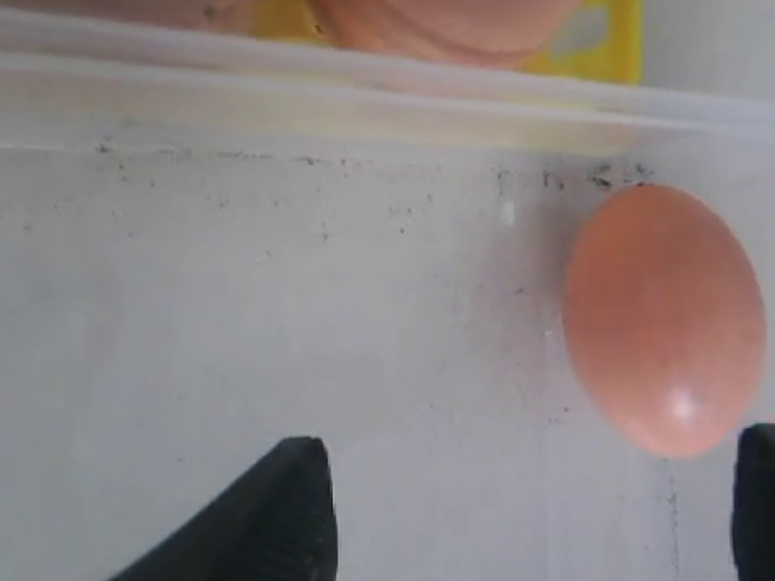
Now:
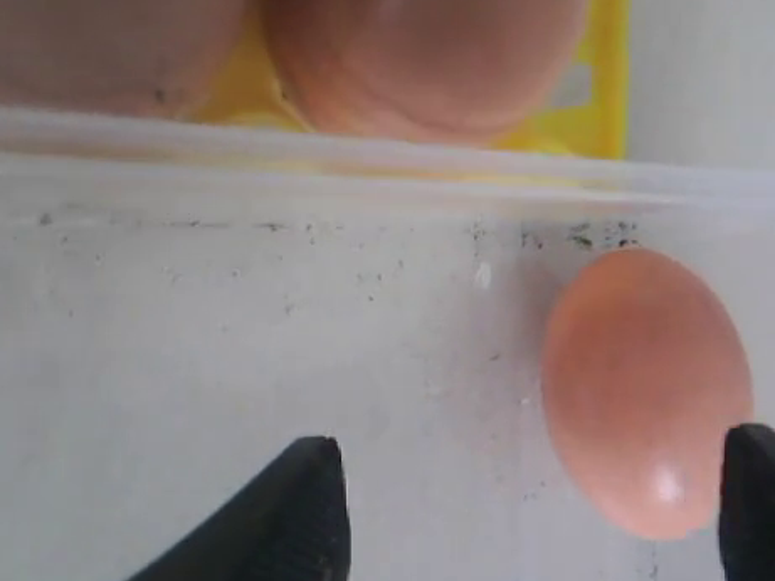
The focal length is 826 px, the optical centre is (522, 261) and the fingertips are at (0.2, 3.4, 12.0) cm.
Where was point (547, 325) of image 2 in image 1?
[568, 256]
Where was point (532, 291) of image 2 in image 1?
[554, 228]
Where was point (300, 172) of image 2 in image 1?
[327, 89]
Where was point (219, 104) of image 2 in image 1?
[260, 31]
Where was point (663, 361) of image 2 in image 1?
[678, 288]
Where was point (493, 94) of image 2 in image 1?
[513, 19]
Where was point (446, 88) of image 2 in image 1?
[467, 12]
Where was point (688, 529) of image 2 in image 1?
[703, 447]
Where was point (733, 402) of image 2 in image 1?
[747, 329]
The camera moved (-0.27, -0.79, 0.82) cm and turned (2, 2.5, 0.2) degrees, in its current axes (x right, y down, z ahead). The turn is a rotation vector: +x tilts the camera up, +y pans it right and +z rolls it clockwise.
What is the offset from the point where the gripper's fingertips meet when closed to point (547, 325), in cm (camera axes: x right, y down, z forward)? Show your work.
Match in image 1: (568, 256)
Lens distortion: small
With the camera's turn undone = (568, 256) rotated by (-2, -2.5, -0.2) degrees = (532, 285)
Shift in y = 285 - 325 = -40 px
Pixels from centre = 285 - 261 = 24 px
Depth = (focal length · move down - pixels from centre · move ahead) / shift = (826 · (-0.79) - 24 · 0.82) / (-40) = (-652.54 - 19.68) / (-40) = -672.22 / (-40) = 16.8 cm
Right of the camera = (x - centre x) · depth / focal length = (547 - 522) · 16.8 / 826 = 0.5 cm
Down from the camera = (y - centre y) · depth / focal length = (325 - 261) · 16.8 / 826 = 1.3 cm
Offset = (right, down, depth) - fingertips = (0.5, 1.3, 16.8) - (0.2, 3.4, 12.0) = (0.3, -2.1, 4.8) cm
Between the fingers? no
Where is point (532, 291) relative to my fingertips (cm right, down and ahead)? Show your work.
Match in image 1: (554, 228)
Lens distortion: small
With the camera's turn undone = (554, 228) rotated by (-2, -2.5, -0.2) degrees = (518, 257)
Shift in y = 257 - 291 = -34 px
Pixels from centre = 257 - 261 = -4 px
Depth = (focal length · move down - pixels from centre · move ahead) / shift = (826 · (-0.79) - (-4) · 0.82) / (-34) = (-652.54 - (-3.28)) / (-34) = -649.26 / (-34) = 19.1 cm
Right of the camera = (x - centre x) · depth / focal length = (532 - 522) · 19.1 / 826 = 0.2 cm
Down from the camera = (y - centre y) · depth / focal length = (291 - 261) · 19.1 / 826 = 0.7 cm
Offset = (right, down, depth) - fingertips = (0.2, 0.7, 19.1) - (0.2, 3.4, 12.0) = (0.0, -2.7, 7.1) cm
Between the fingers? no
